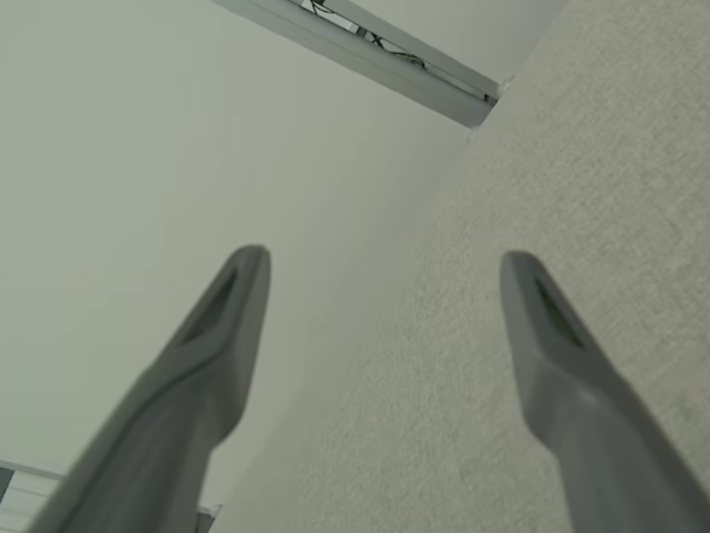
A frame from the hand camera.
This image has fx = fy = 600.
- distance camera to the spot at (676, 141): 21.0 centimeters
- distance between the spot at (31, 449) and the spot at (591, 480): 124.4 centimeters
- the spot at (76, 116) depth value: 70.8 centimeters
- the spot at (168, 122) z-depth: 71.0 centimeters
